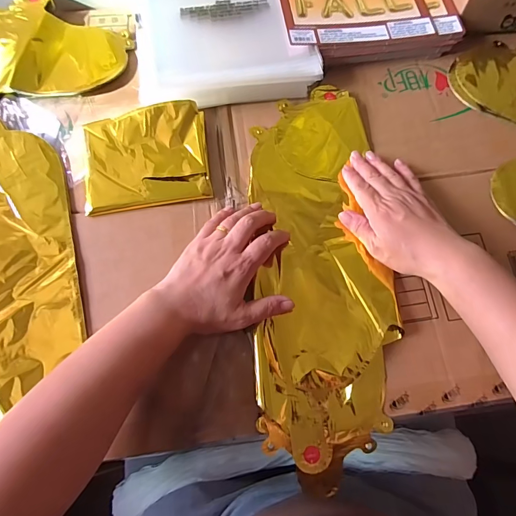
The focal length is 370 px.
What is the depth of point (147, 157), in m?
0.414
